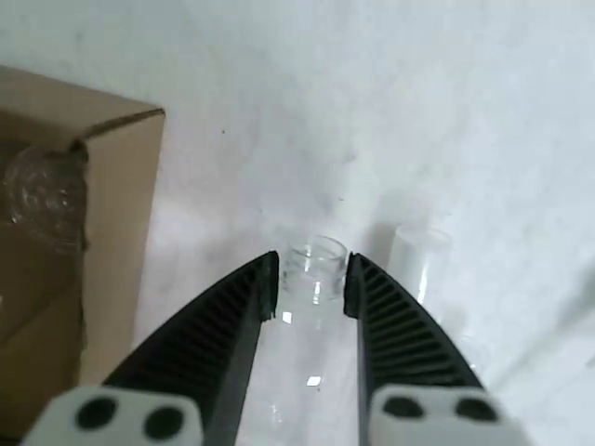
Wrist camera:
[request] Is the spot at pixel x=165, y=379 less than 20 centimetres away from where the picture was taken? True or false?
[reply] True.
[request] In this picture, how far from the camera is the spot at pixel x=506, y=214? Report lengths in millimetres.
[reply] 145 millimetres.
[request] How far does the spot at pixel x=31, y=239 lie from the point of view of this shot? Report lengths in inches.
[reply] 5.6 inches.
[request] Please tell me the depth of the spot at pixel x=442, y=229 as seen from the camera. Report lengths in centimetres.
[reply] 14.7 centimetres.
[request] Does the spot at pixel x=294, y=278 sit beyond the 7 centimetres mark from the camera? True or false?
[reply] True.
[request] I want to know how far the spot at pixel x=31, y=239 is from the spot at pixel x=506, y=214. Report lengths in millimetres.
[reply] 163 millimetres.
